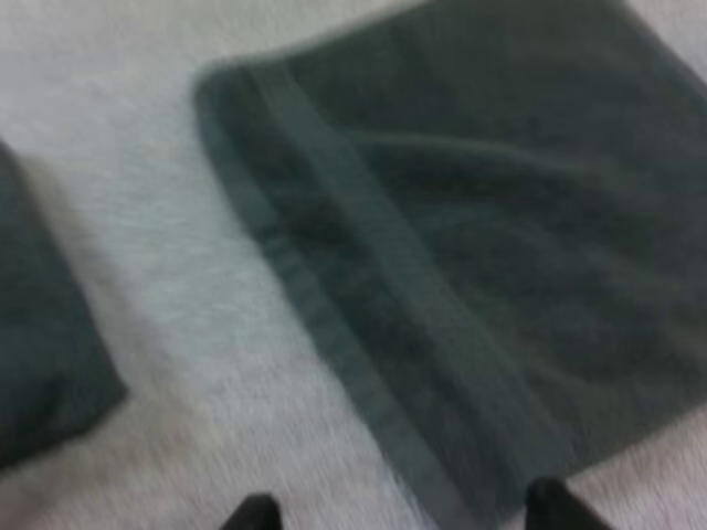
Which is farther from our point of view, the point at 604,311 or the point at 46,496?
the point at 604,311

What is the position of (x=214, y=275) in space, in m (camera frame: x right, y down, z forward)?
(-0.072, 0.000, 0.317)

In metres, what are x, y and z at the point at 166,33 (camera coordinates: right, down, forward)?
(-0.106, -0.128, 0.357)

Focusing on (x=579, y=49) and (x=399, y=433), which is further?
(x=579, y=49)

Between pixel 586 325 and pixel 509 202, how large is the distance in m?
0.07

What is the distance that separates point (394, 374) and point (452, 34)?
19.1 cm

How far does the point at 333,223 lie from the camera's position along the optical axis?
0.33m

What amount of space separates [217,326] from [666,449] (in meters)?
0.21

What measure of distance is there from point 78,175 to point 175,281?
2.84 inches

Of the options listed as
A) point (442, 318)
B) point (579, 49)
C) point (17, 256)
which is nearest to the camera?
point (17, 256)

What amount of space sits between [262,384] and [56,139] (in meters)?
0.16

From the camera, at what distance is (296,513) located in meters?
0.29

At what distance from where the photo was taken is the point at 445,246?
332 millimetres

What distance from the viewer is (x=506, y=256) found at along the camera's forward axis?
1.094 feet

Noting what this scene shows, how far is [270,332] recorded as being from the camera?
0.31 meters

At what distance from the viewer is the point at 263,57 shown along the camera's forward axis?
0.36 meters

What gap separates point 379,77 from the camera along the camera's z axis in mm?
358

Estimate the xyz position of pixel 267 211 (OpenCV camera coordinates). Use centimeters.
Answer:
(-4.9, -3.2, 32.9)

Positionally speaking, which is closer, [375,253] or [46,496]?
[46,496]

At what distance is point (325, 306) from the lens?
317mm

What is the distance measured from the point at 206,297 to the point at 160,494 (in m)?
0.09

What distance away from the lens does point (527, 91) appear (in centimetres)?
36.4

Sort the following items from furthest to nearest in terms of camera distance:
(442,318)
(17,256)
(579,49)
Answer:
1. (579,49)
2. (442,318)
3. (17,256)
